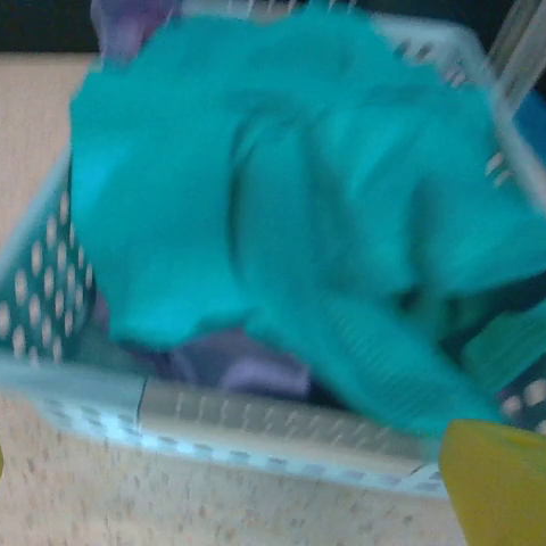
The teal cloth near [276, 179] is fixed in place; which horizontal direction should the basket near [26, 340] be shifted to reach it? Right
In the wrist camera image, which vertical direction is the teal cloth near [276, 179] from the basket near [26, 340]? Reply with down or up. Up
